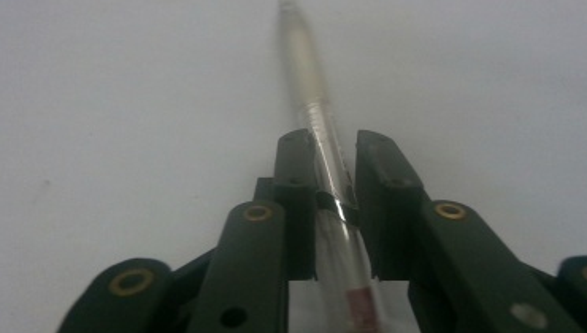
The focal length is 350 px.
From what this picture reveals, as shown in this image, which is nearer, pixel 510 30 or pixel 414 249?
pixel 414 249

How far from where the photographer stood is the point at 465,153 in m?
0.115

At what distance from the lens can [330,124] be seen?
0.339 ft

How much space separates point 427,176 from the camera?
112 mm

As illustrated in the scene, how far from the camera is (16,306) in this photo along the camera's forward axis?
10.2cm

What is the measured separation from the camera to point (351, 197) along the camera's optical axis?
0.308 ft

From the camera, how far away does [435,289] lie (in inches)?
2.65

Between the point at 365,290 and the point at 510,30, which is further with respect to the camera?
the point at 510,30

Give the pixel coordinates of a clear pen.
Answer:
(322, 146)

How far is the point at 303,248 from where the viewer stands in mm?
81

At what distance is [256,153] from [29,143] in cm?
7.9

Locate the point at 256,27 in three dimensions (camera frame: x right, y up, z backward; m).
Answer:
(-0.015, 0.056, -0.138)

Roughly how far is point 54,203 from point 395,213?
106 millimetres

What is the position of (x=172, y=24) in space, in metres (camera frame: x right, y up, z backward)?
(-0.049, 0.058, -0.141)

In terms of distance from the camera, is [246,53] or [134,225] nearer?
[134,225]

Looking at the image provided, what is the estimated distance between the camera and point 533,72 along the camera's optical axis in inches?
4.97

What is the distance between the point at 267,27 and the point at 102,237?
0.315 feet
